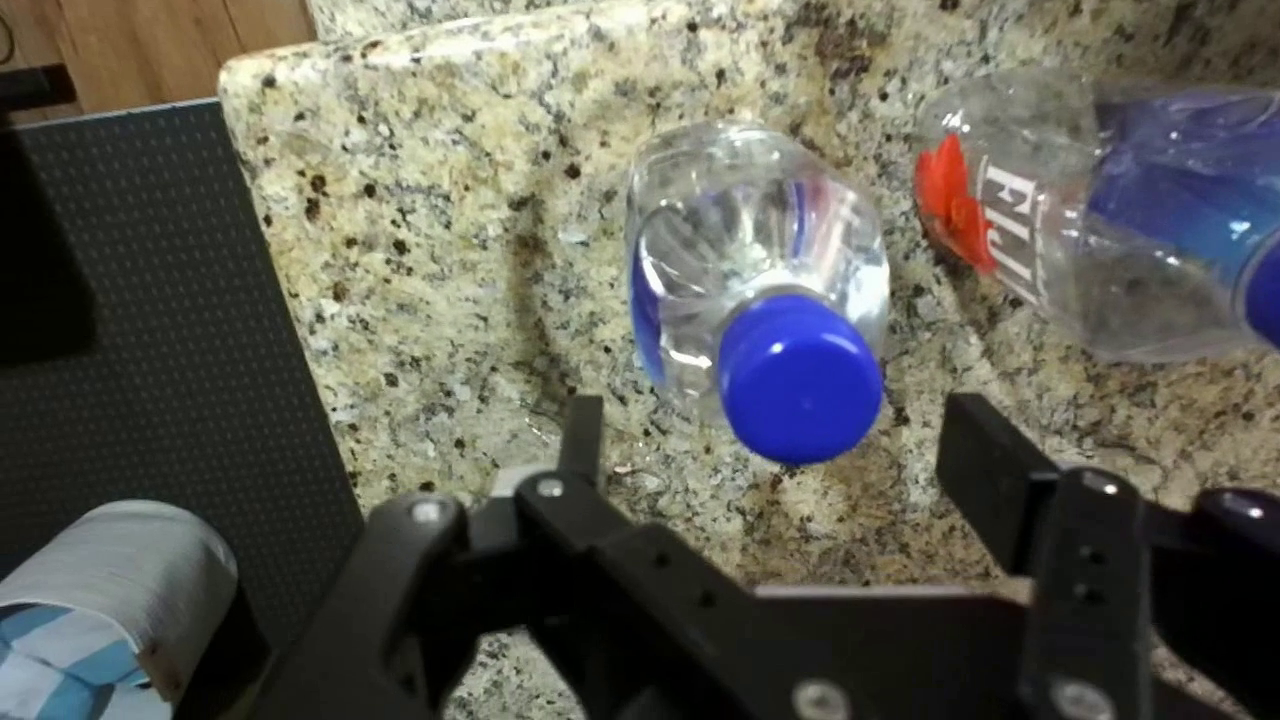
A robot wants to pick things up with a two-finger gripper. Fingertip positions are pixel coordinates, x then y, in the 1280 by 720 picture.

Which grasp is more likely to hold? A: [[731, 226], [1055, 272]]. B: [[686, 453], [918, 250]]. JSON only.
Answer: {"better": "B", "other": "slips"}

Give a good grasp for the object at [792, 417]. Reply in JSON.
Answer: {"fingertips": [[620, 301], [930, 355]]}

